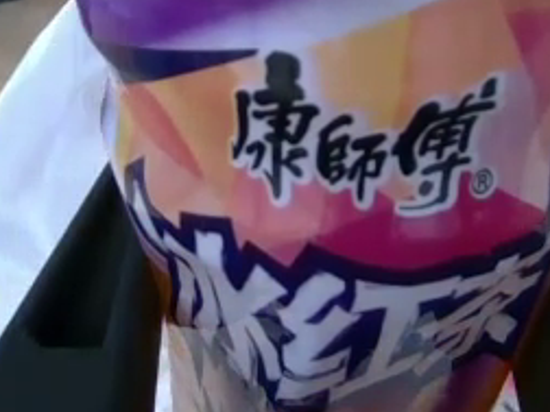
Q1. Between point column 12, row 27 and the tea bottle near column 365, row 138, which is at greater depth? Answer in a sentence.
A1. Of point column 12, row 27 and the tea bottle near column 365, row 138, the camera is farther from point column 12, row 27.

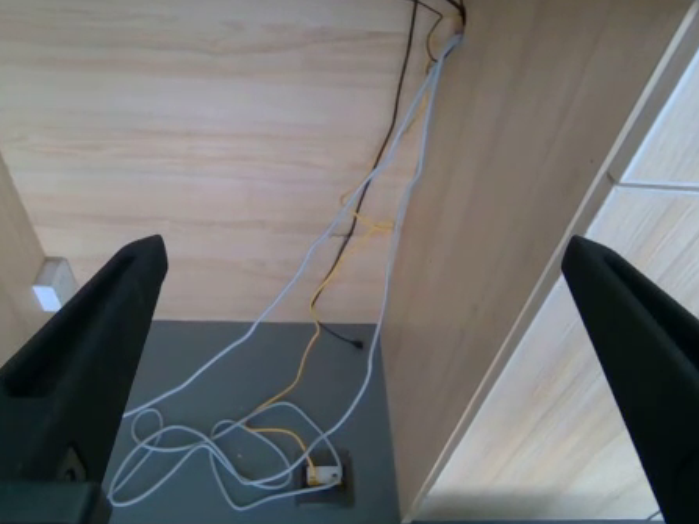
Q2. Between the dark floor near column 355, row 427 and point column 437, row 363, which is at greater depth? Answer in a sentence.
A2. Of the dark floor near column 355, row 427 and point column 437, row 363, the camera is farther from the dark floor near column 355, row 427.

